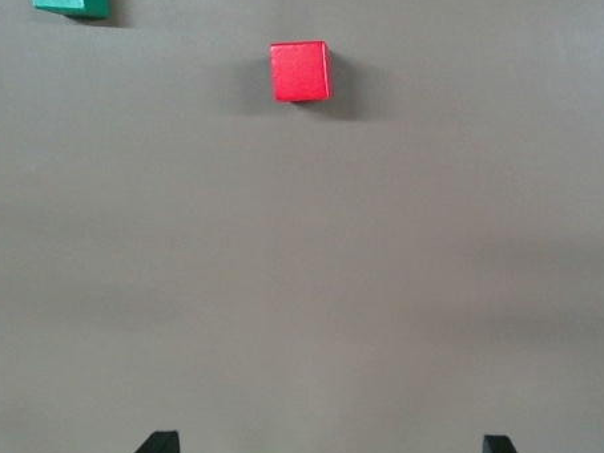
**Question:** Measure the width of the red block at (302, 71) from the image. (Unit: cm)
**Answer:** Around 5.6 centimeters across.

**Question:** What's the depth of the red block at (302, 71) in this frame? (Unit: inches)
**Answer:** It's about 19.0 inches away.

